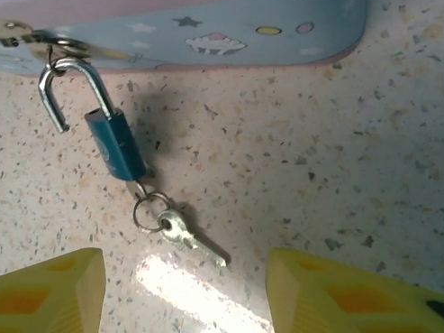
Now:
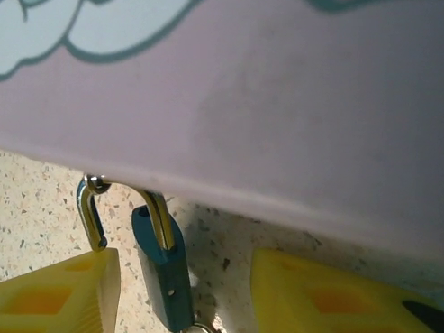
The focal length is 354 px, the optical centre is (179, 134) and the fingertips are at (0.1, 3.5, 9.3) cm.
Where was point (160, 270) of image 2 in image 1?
[109, 125]
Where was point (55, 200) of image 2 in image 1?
[28, 133]
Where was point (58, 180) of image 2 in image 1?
[30, 116]
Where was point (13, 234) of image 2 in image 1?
out of view
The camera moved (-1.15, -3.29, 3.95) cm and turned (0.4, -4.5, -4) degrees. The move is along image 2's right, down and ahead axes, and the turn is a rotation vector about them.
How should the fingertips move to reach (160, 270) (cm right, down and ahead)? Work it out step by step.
Same point in image 1: (109, 125)
Lens distortion: small
Without the rotation = (109, 125) rotated by (-0.4, 4.5, 4) degrees = (138, 124)
Shift in y = 124 − 270 = -146 px
Pixels from centre = 124 − 134 = -10 px
Depth = (focal length × move down − pixels from centre × move ahead) ÷ shift = (354 × (-3.29) − (-10) × 3.95) ÷ (-146) = (-1164.66 − (-39.5)) ÷ (-146) = -1125.16 ÷ (-146) = 7.7 cm
Right of the camera = (x − centre x) × depth ÷ focal length = (160 − 179) × 7.7 ÷ 354 = -0.4 cm
Down from the camera = (y − centre y) × depth ÷ focal length = (270 − 134) × 7.7 ÷ 354 = 3.0 cm
From the fingertips = (right, down, depth) − fingertips = (-0.4, 3.0, 7.7) − (0.1, 3.5, 9.3) = (-0.5, -0.5, -1.6) cm
Between the fingers? maybe
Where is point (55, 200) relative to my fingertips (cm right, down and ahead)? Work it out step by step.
Same point in image 1: (28, 133)
Lens distortion: small
Without the rotation = (28, 133) rotated by (-0.4, 4.5, 4) degrees = (60, 126)
Shift in y = 126 − 200 = -74 px
Pixels from centre = 126 − 134 = -8 px
Depth = (focal length × move down − pixels from centre × move ahead) ÷ shift = (354 × (-3.29) − (-8) × 3.95) ÷ (-74) = (-1164.66 − (-31.6)) ÷ (-74) = -1133.06 ÷ (-74) = 15.3 cm
Right of the camera = (x − centre x) × depth ÷ focal length = (55 − 179) × 15.3 ÷ 354 = -5.4 cm
Down from the camera = (y − centre y) × depth ÷ focal length = (200 − 134) × 15.3 ÷ 354 = 2.9 cm
From the fingertips = (right, down, depth) − fingertips = (-5.4, 2.9, 15.3) − (0.1, 3.5, 9.3) = (-5.5, -0.6, 6.0) cm
Between the fingers? no
